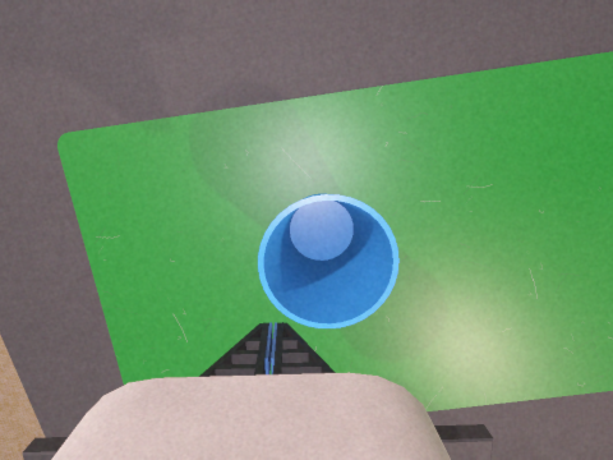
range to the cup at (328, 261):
28.2 cm
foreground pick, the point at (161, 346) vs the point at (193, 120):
the point at (193, 120)
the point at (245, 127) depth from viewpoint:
26.6 cm
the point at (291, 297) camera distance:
22.4 cm
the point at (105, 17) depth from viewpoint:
25.0 cm
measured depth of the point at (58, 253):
28.8 cm
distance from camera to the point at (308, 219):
27.8 cm
